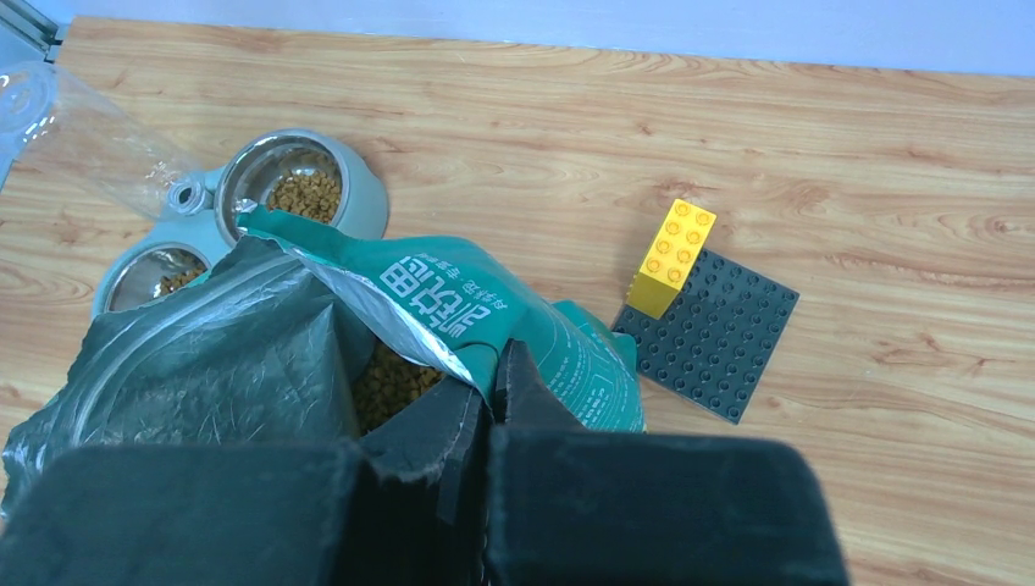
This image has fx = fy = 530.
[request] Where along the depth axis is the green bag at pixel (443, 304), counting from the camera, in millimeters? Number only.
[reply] 130
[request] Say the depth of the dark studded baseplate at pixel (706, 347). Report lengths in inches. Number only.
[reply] 17.8
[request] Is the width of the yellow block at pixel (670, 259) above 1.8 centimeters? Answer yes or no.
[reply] Yes
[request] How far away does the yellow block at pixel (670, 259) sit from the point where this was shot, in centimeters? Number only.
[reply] 37.4
